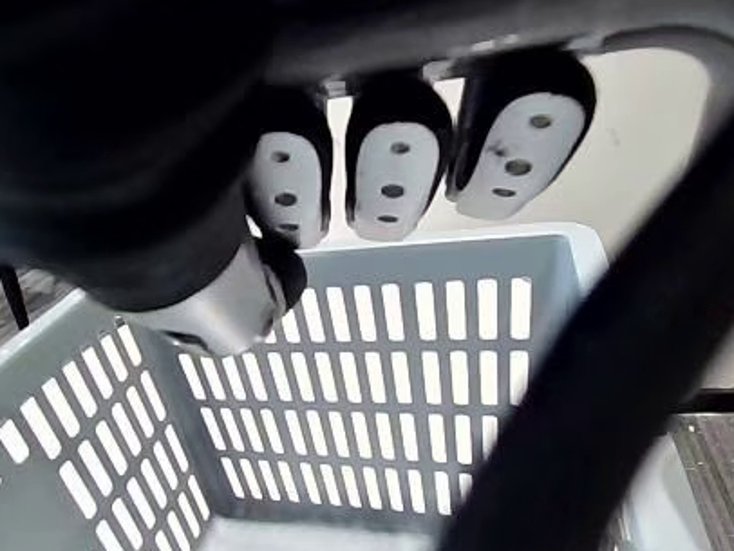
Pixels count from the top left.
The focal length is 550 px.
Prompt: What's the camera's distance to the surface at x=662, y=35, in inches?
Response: The surface at x=662, y=35 is at a depth of 2.7 in.

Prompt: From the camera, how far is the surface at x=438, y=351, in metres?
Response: The estimated depth of the surface at x=438, y=351 from the camera is 0.296 m.

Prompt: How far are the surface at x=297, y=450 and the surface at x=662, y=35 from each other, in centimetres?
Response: The direct distance between the surface at x=297, y=450 and the surface at x=662, y=35 works out to 32.8 cm.

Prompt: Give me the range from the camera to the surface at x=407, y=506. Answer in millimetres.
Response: The range from the camera to the surface at x=407, y=506 is 350 mm.

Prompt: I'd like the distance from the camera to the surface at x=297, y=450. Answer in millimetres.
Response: The surface at x=297, y=450 is at a depth of 353 mm.

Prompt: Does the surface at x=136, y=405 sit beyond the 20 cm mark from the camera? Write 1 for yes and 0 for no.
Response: 1

